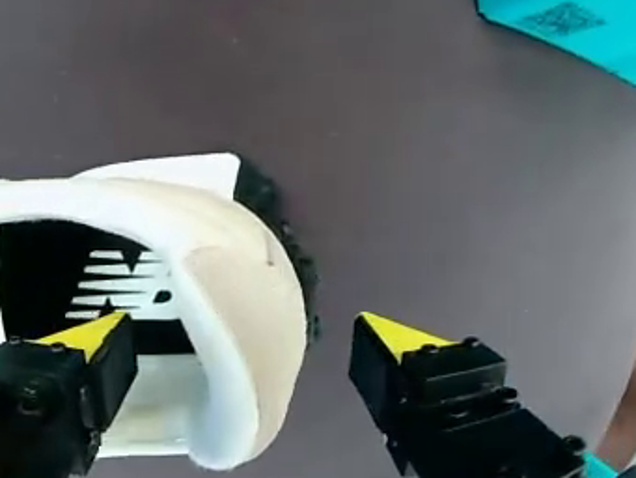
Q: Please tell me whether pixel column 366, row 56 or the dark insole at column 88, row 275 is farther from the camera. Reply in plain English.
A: Of pixel column 366, row 56 and the dark insole at column 88, row 275, the one with the larger depth is pixel column 366, row 56.
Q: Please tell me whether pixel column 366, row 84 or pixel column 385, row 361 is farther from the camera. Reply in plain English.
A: Of pixel column 366, row 84 and pixel column 385, row 361, the one with the larger depth is pixel column 366, row 84.
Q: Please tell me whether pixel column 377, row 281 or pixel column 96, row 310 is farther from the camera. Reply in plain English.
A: Of pixel column 377, row 281 and pixel column 96, row 310, the one with the larger depth is pixel column 377, row 281.
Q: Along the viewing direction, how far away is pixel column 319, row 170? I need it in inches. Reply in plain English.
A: From the viewpoint of this photo, pixel column 319, row 170 is 7.3 in away.
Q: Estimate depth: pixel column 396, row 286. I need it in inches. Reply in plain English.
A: The distance from the camera to pixel column 396, row 286 comes out to 8.2 in.
